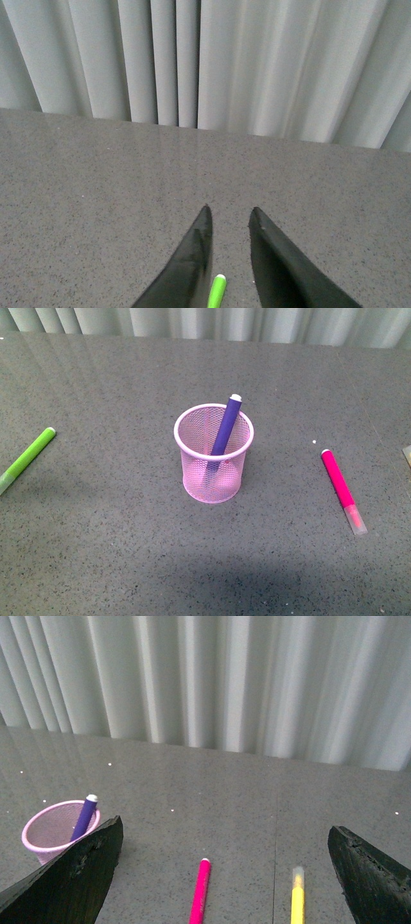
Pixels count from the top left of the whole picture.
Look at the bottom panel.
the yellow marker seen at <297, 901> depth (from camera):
319 mm.
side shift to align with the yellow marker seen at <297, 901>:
107 mm to the right.
